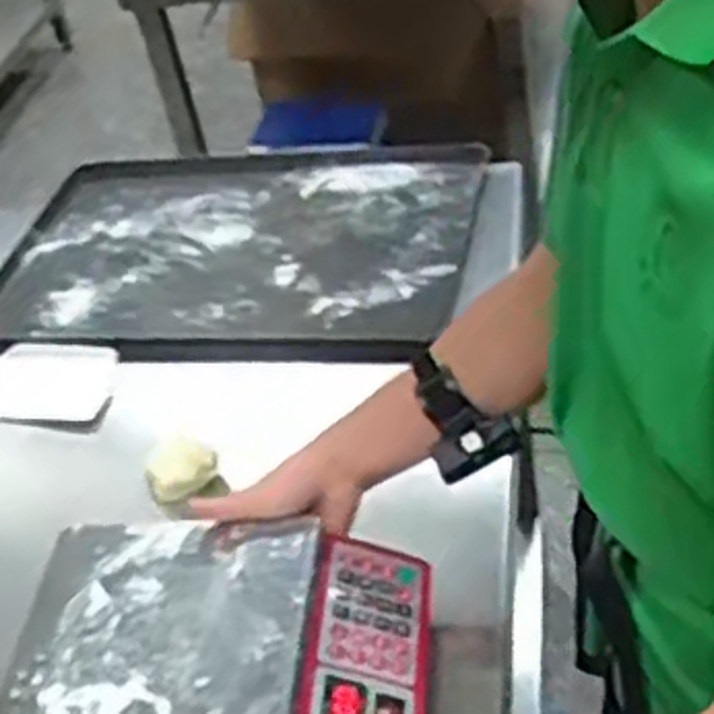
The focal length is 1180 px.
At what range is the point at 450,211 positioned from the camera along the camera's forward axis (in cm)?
139.1

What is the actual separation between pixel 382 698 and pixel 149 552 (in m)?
0.219

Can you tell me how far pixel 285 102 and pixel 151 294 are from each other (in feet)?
4.389

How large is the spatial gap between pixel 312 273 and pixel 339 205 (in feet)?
0.412

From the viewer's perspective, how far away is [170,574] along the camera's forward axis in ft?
3.014

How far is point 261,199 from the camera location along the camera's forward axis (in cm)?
146.5

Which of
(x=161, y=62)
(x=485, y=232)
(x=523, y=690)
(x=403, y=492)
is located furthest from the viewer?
(x=161, y=62)

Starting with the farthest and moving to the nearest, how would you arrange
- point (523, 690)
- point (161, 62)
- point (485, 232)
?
1. point (161, 62)
2. point (523, 690)
3. point (485, 232)

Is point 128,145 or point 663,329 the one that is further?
point 128,145

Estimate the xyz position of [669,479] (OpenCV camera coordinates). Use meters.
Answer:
(0.173, 0.068, 0.648)

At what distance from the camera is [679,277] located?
58.7cm

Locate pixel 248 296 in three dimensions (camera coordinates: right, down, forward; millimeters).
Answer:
(-122, -68, 1334)

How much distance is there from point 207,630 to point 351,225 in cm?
64.2

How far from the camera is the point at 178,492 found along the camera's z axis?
3.640ft

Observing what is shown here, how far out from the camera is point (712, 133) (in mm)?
549

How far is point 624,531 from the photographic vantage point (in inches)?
29.96

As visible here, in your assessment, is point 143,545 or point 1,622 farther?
point 1,622

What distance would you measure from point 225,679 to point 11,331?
2.187ft

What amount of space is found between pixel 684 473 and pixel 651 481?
0.043 metres

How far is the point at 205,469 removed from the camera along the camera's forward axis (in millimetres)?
1107

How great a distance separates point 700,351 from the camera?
581mm

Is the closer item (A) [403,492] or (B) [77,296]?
(A) [403,492]

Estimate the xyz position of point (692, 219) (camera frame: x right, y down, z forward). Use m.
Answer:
(0.162, -0.066, 0.568)
